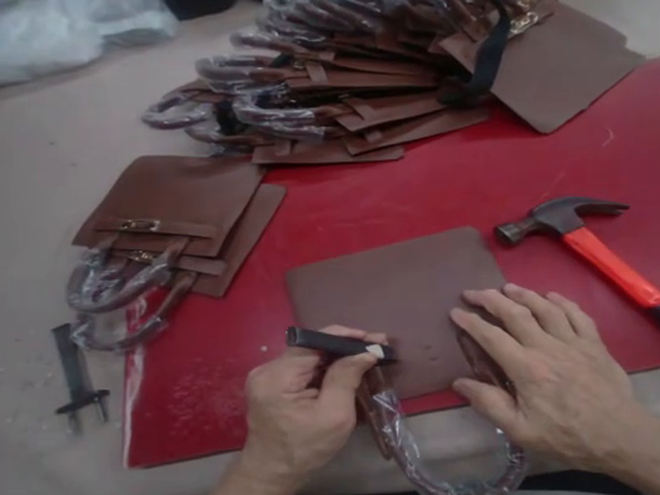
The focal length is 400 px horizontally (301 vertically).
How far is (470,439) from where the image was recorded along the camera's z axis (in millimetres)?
299

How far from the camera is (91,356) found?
44.1cm

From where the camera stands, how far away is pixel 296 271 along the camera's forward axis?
38.4 cm

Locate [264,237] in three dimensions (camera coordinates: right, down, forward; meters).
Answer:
(-0.065, -0.014, 0.414)

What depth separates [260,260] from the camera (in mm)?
401

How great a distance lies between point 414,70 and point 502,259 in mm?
307

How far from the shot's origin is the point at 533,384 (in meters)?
0.248

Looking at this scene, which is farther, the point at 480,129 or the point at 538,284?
the point at 480,129

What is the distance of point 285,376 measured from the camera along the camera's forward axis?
25.1cm

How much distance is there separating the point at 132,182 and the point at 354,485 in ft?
1.536

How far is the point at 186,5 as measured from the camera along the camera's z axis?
675mm

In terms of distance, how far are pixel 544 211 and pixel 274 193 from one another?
0.272m

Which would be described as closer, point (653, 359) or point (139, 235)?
point (653, 359)

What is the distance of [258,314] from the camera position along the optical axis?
374mm

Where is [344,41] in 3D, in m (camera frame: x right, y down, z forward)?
(0.019, -0.341, 0.487)

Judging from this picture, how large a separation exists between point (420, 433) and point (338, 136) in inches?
14.96

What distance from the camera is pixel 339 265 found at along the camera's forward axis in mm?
375

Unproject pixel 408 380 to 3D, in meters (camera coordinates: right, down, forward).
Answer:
(0.061, 0.137, 0.305)

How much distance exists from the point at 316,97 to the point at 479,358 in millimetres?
385

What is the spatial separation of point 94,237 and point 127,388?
21.3cm
